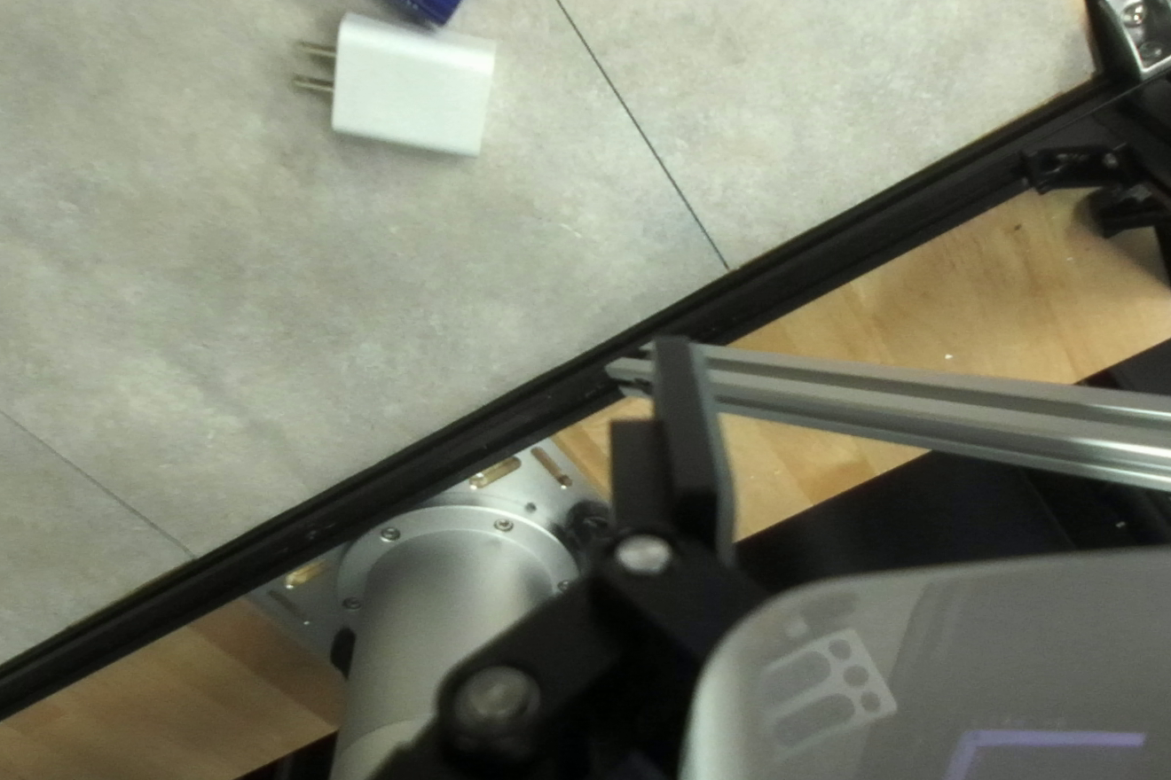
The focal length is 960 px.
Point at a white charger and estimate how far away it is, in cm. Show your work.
Position in the image: (407, 87)
Opposite edges: (382, 139), (402, 26)
Span in the image = √((402 − 382)² + (139 − 26)²) = 115 px
Real span ≈ 3.9 cm
Depth = focal length × real span / span in the image = 960 × 3.9 / 115 = 32.6 cm
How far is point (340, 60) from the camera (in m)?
0.318
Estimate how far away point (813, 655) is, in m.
0.076
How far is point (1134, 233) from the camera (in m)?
0.410
